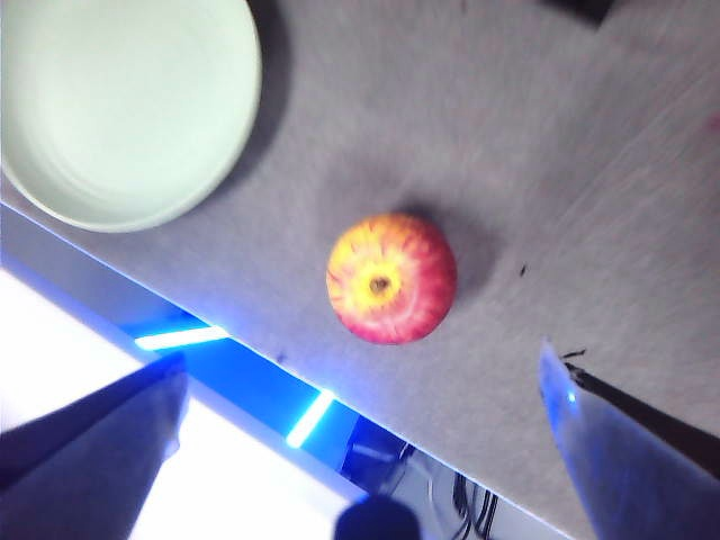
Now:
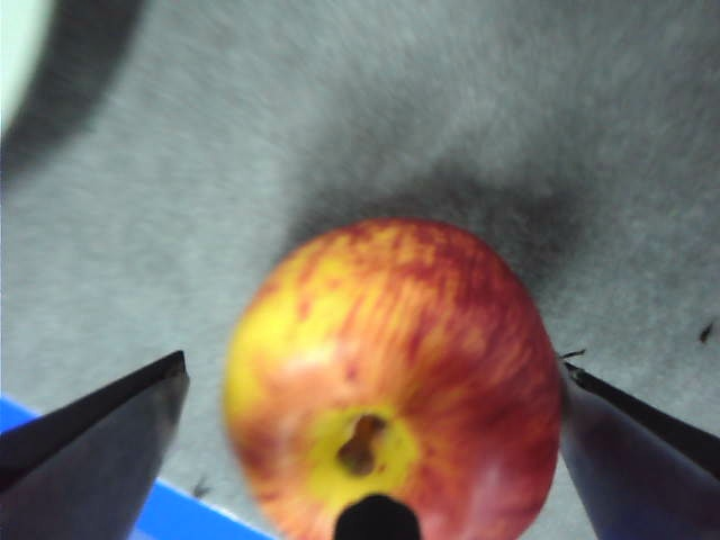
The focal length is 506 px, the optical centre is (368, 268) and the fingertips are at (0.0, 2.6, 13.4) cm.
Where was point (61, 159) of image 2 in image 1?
[236, 190]
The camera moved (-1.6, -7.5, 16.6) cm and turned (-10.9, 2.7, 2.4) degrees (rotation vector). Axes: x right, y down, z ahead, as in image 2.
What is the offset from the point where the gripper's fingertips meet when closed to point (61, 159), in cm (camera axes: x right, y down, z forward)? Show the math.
In image 1: (236, 190)
Lens distortion: small
Without the rotation = (236, 190) rotated by (10.9, -2.7, -2.4) degrees = (198, 92)
Shift in x = 198 − 61 = 137 px
Pixels from centre = 198 − 368 = -170 px
Depth = (focal length × move right − pixels from centre × move ahead) / shift = (506 × (-1.6) − (-170) × 16.6) / 137 = (-809.6 − (-2822)) / 137 = 2012.4 / 137 = 14.7 cm
Right of the camera = (x − centre x) × depth / focal length = (61 − 368) × 14.7 / 506 = -8.9 cm
Down from the camera = (y − centre y) × depth / focal length = (159 − 268) × 14.7 / 506 = -3.2 cm
From the fingertips = (right, down, depth) − fingertips = (-8.9, -3.2, 14.7) − (0.0, 2.6, 13.4) = (-8.9, -5.8, 1.3) cm
Would closing now pinch that exact spot? no
